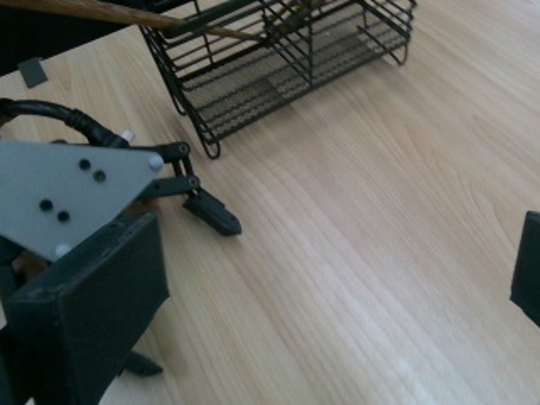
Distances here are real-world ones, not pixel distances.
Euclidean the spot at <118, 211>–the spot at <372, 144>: 20.5cm
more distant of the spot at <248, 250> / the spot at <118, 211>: The spot at <248, 250>
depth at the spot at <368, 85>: 33.3cm
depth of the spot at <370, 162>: 28.6cm
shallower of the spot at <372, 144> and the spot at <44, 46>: The spot at <372, 144>
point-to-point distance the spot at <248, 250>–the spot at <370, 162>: 11.8cm
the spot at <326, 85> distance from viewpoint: 33.9cm
